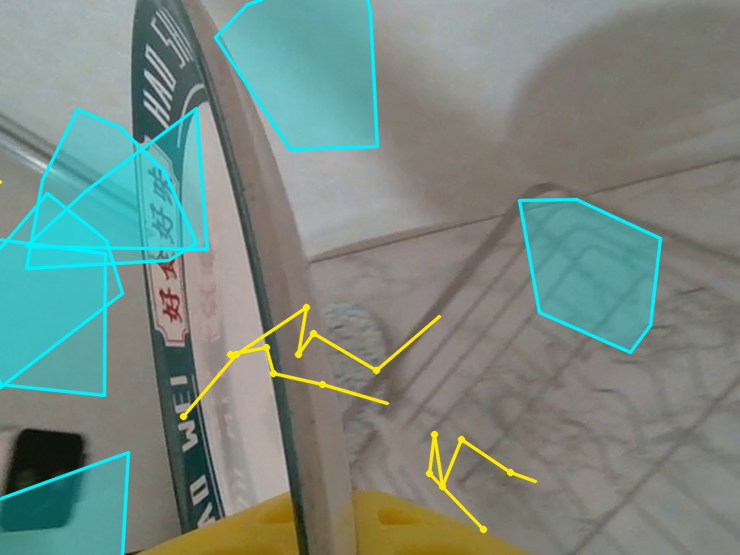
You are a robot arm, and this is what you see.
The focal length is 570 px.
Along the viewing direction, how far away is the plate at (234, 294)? That's 16.8 cm.
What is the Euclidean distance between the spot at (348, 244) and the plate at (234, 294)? That's roughly 64.1 cm.
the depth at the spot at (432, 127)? Somewhere near 55.0 cm.
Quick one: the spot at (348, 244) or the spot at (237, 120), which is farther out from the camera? The spot at (348, 244) is further away.
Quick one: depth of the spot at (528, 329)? Around 56.2 cm.
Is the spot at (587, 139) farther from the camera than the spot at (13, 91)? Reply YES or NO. NO.
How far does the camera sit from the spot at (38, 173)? Around 76.5 cm.
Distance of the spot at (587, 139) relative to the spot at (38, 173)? Approximately 70.0 cm.
